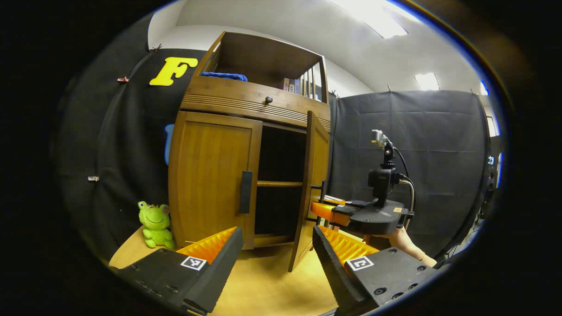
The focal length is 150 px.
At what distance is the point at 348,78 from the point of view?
1784mm

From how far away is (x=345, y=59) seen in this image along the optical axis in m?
1.600

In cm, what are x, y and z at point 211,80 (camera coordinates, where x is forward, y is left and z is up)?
(29.4, 17.1, 22.0)

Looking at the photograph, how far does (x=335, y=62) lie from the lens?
1750 mm

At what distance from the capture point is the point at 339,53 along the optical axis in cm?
152.8

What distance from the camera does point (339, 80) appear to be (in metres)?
1.706

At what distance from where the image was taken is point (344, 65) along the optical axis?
1738 mm

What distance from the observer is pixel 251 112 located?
33.0cm

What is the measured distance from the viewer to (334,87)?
1.646 meters

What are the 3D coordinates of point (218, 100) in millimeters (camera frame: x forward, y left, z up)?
(303, 145, 154)

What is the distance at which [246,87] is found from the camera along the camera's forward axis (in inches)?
12.94
